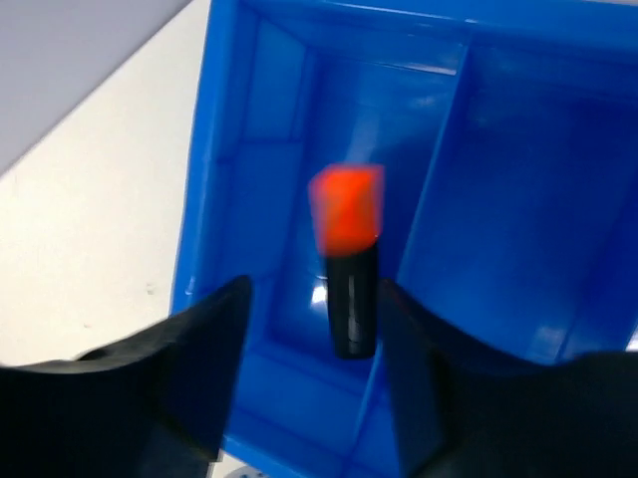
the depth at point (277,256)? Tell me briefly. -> Point (277,256) has a depth from the camera of 23 cm.
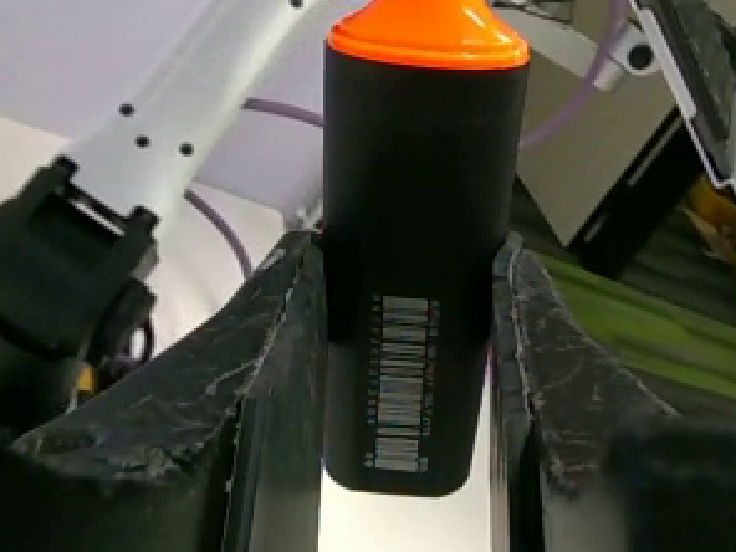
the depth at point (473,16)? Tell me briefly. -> Point (473,16) has a depth from the camera of 12 cm.
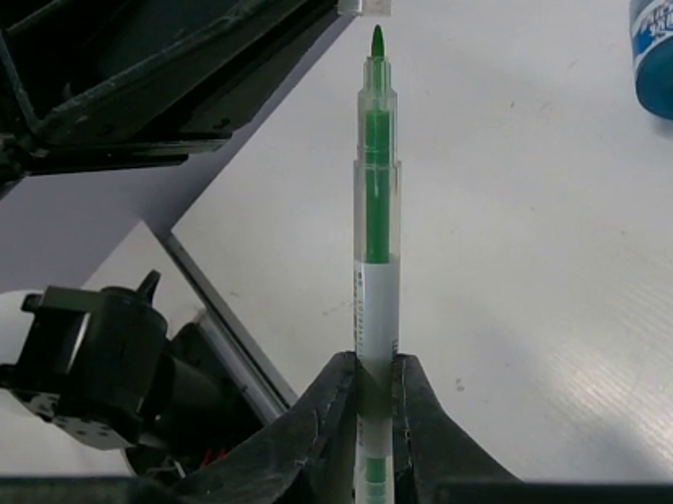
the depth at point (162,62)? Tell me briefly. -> Point (162,62) has a depth from the camera of 13 cm.
